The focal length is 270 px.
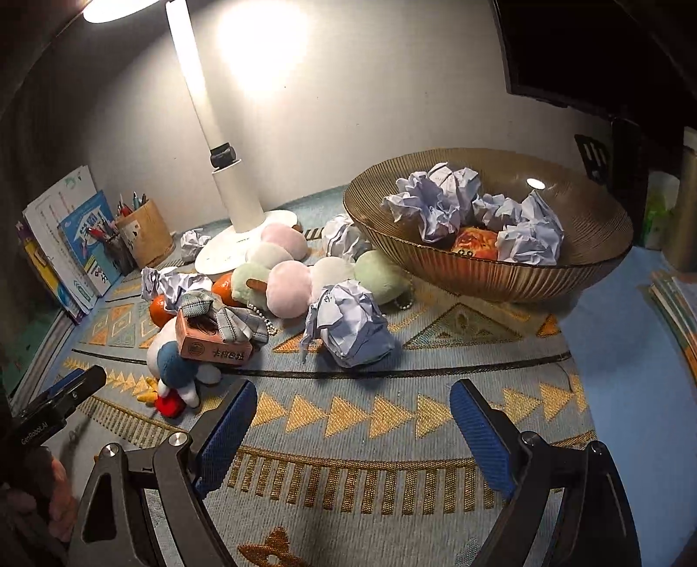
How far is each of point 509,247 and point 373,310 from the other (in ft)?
0.37

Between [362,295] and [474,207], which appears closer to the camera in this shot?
[362,295]

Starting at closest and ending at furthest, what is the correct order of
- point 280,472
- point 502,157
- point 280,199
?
1. point 280,472
2. point 502,157
3. point 280,199

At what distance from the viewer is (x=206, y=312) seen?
0.18 meters

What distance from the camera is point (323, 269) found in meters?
0.21

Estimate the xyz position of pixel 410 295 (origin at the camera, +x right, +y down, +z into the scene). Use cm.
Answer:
(4.8, -1.1, 21.7)

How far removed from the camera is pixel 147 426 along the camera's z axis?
16.7 cm

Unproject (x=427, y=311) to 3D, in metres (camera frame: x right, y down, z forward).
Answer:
(0.058, 0.002, 0.202)

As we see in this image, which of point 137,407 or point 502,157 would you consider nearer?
point 137,407

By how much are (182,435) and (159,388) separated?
5.58 inches

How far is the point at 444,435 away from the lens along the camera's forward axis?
13.2 cm

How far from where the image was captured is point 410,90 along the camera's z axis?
0.852 feet

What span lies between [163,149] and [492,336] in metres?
0.56

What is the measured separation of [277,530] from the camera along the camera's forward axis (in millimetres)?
106

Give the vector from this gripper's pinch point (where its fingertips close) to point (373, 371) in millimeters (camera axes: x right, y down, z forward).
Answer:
(13, 4, 44)

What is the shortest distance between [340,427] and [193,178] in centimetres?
47.0

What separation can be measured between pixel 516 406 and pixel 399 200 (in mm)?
199

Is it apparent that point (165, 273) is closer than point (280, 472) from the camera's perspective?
No

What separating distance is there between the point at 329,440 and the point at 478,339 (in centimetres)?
11.9

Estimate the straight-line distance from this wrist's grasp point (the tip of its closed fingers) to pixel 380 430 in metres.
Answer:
0.04

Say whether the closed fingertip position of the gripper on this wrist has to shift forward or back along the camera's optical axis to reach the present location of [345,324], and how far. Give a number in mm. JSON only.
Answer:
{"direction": "forward", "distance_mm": 26}

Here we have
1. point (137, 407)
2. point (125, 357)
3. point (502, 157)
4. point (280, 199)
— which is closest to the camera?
point (137, 407)

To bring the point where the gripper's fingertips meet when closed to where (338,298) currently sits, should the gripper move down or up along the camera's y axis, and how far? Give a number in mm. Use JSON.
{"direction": "up", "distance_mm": 43}

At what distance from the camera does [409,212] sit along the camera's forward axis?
0.767 feet

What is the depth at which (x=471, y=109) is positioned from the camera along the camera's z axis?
0.854 feet

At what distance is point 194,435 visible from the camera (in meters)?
0.07

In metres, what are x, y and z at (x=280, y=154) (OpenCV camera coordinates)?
(-0.107, -0.232, 0.345)
